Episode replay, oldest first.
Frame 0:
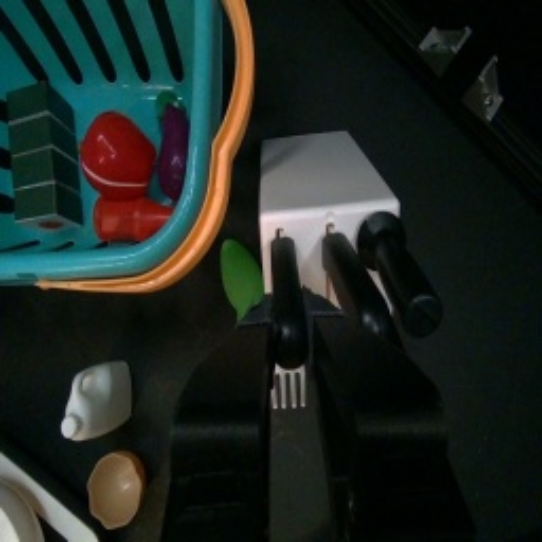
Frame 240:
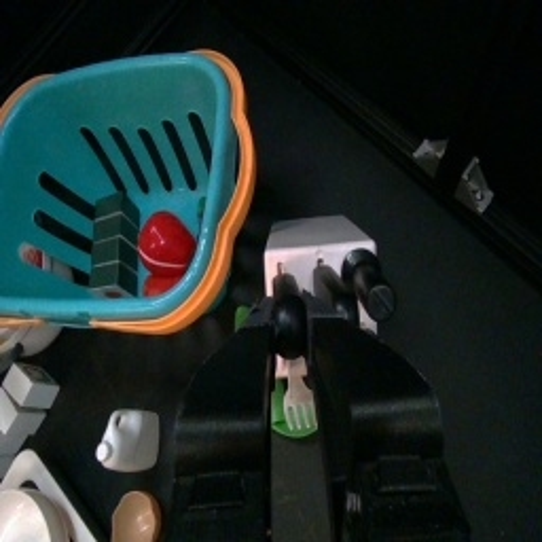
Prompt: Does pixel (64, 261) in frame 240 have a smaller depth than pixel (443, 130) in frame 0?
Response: no

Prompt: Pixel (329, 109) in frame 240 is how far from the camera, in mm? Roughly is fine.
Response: 400 millimetres

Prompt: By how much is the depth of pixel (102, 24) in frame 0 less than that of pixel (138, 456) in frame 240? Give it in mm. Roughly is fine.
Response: 44 millimetres

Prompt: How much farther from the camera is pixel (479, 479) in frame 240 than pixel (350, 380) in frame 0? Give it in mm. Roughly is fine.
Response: 187 millimetres

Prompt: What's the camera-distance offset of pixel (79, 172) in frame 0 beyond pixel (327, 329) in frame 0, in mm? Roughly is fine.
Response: 197 millimetres

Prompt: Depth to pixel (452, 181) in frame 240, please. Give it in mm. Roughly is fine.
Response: 306 millimetres

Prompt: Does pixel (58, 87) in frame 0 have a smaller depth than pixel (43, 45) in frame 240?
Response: yes

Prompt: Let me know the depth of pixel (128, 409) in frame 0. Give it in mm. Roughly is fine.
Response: 285 millimetres

